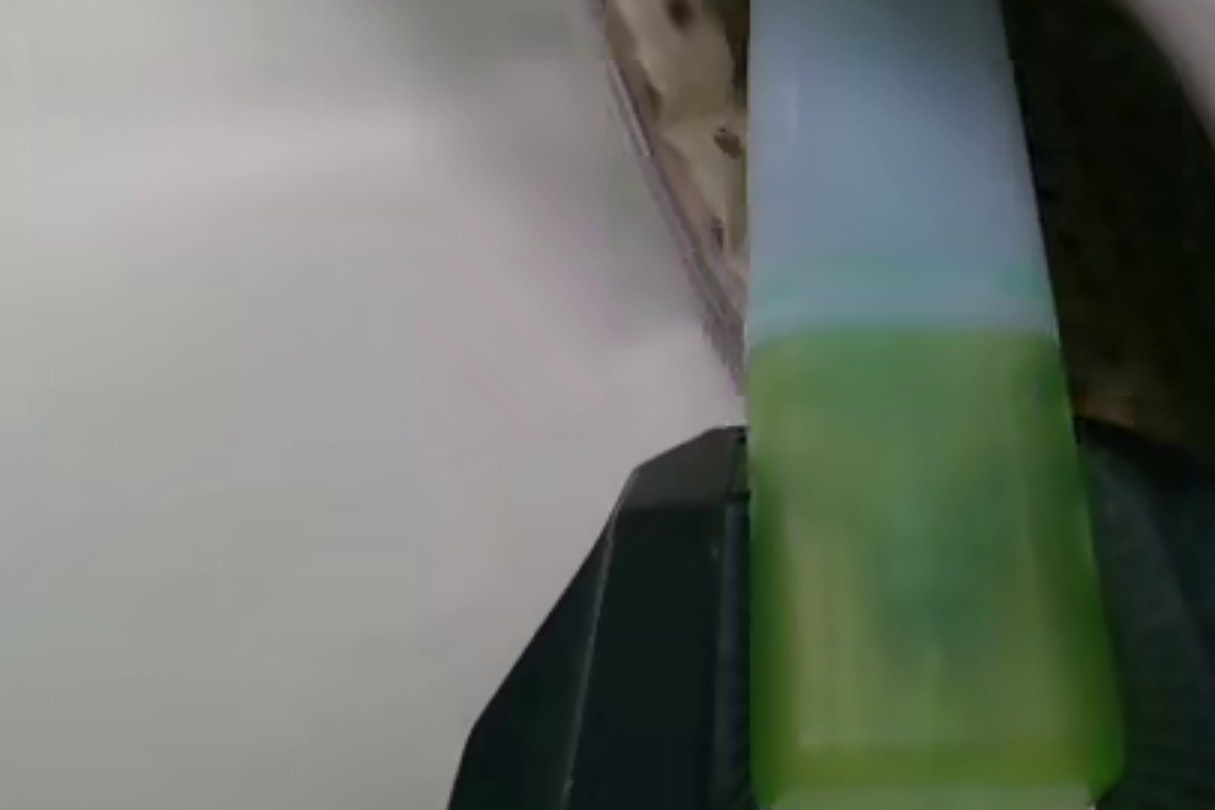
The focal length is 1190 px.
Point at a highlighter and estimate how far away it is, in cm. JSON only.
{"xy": [916, 547], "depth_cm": 7.9}
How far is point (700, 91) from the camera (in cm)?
10.7
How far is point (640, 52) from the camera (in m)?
0.106
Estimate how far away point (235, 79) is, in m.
0.153
